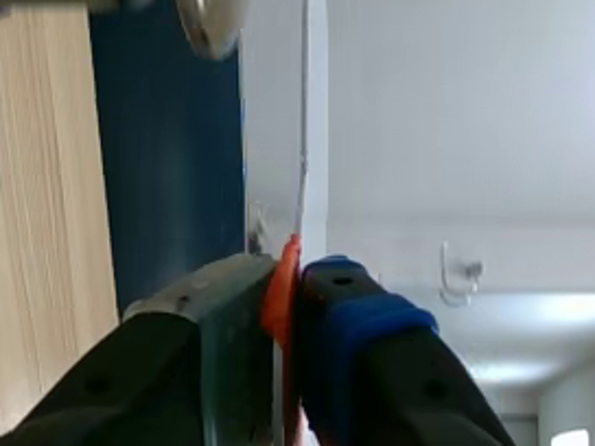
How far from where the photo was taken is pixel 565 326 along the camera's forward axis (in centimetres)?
274.2

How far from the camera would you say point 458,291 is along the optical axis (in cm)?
272.0

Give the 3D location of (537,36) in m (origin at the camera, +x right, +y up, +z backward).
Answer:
(0.496, 0.387, -1.752)

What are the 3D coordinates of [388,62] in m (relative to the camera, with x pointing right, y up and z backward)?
(0.203, 0.353, -1.898)

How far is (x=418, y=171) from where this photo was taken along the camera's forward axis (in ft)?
7.951

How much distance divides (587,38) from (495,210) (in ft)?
3.249

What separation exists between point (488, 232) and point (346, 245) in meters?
0.466

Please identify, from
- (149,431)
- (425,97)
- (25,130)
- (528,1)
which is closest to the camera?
(149,431)

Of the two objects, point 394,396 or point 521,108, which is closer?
point 394,396

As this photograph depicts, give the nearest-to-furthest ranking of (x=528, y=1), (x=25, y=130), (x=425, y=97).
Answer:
1. (x=25, y=130)
2. (x=528, y=1)
3. (x=425, y=97)

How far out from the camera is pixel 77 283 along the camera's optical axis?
0.506 m

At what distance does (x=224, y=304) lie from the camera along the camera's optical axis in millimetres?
108

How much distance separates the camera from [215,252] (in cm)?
65.1

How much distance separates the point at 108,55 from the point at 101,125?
0.045 meters

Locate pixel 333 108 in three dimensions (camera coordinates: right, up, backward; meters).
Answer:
(0.092, 0.281, -2.123)

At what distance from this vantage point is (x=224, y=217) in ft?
2.125

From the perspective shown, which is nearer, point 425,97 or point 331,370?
point 331,370

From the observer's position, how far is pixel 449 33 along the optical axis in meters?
1.773

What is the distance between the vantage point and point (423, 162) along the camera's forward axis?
2.373 metres

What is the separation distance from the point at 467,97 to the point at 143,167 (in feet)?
5.025

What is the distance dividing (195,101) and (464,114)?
157.1 cm

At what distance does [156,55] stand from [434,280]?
7.376 feet

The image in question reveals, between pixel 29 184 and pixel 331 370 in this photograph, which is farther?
pixel 29 184
